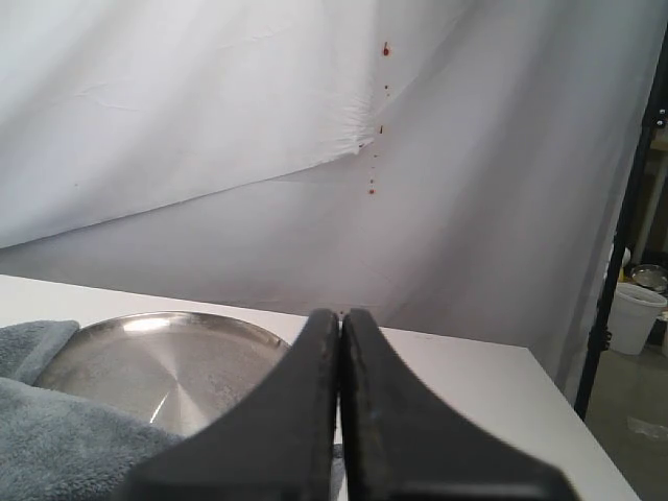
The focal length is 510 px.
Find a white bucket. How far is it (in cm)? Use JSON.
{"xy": [635, 316], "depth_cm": 251.0}
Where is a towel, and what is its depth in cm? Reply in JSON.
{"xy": [51, 439], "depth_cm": 30.9}
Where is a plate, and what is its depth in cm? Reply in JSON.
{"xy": [156, 355], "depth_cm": 56.9}
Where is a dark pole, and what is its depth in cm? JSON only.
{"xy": [622, 240], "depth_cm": 99.5}
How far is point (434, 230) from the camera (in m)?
1.03
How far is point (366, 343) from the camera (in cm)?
9.7
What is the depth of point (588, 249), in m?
1.05
